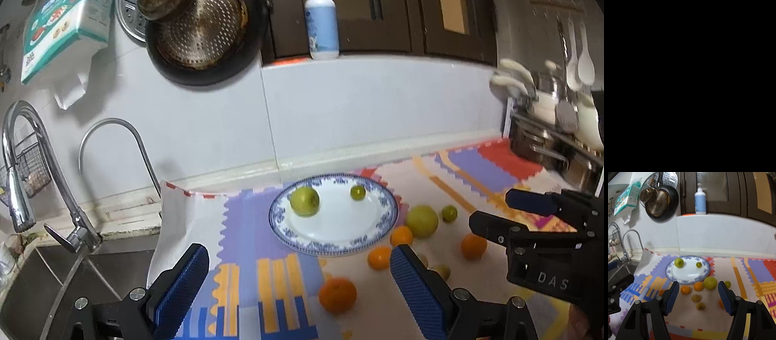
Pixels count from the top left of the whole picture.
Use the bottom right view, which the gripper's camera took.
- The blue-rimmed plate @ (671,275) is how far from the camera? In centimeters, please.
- Approximately 34.3 cm.
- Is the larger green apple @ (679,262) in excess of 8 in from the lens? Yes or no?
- yes
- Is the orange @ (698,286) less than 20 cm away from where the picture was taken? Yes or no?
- no
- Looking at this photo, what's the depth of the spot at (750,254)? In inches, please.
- That's 15.3 in.
